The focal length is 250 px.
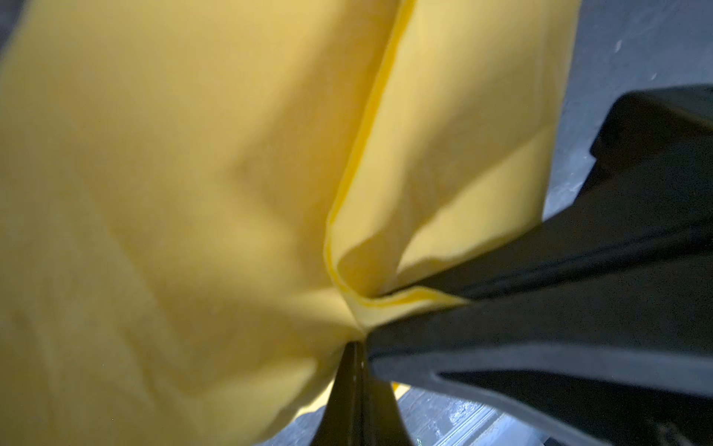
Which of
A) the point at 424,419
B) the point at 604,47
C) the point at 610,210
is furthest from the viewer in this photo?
the point at 424,419

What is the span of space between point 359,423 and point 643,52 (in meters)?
0.184

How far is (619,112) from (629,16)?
2.54 inches

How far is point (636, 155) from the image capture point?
0.067 m

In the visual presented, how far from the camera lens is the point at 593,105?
4.40 inches

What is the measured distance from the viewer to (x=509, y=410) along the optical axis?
0.199 ft

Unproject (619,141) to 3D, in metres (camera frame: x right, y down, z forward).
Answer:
(0.074, -0.020, 0.071)

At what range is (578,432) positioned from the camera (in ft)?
0.187

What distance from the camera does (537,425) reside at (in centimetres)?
6.1

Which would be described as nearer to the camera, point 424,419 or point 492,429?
point 424,419

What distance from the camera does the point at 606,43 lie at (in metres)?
0.098

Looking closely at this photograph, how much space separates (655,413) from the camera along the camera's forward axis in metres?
0.054

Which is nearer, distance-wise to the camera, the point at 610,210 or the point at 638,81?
the point at 610,210

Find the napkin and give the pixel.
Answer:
(173, 194)

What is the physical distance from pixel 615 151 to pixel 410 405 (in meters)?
0.145

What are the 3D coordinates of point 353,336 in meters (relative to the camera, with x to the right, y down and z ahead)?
(-0.004, 0.053, 0.117)

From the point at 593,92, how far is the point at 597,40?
0.067 feet

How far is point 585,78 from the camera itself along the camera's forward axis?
10.0 centimetres
